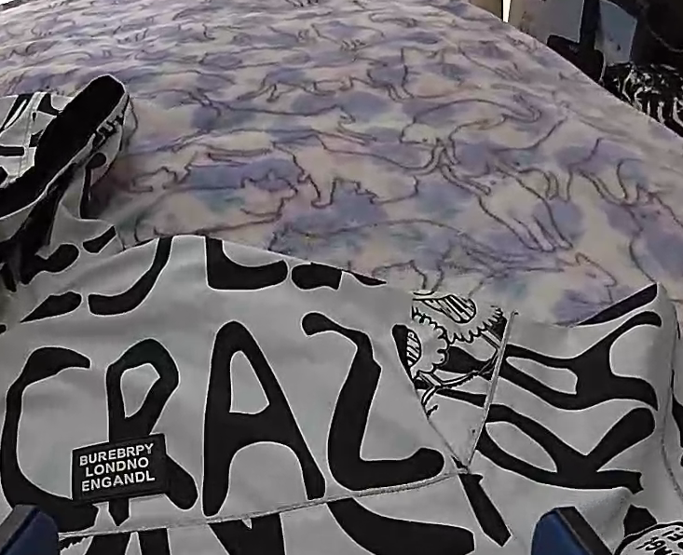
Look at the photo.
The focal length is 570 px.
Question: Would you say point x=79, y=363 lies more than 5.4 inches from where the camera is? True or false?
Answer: true

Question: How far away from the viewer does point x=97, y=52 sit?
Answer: 24.1 inches

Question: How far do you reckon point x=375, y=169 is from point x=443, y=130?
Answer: 3.6 inches

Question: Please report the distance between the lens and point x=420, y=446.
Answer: 9.5 inches

